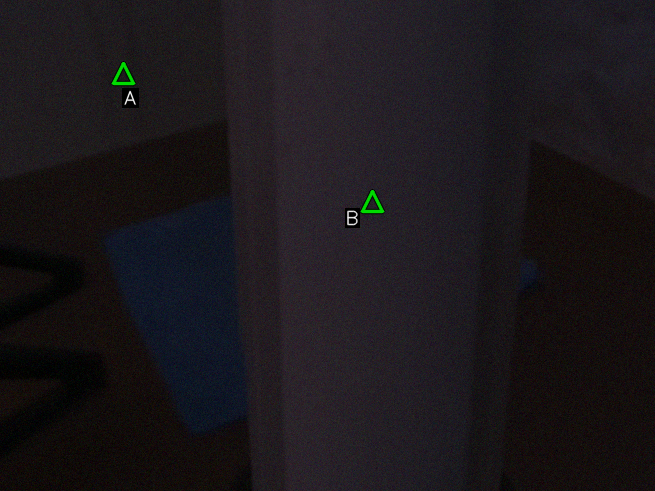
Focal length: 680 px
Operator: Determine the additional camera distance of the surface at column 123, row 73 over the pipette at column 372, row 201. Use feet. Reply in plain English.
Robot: 5 ft behind.
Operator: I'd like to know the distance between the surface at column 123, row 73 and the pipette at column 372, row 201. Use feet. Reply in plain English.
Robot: About 5 ft apart.
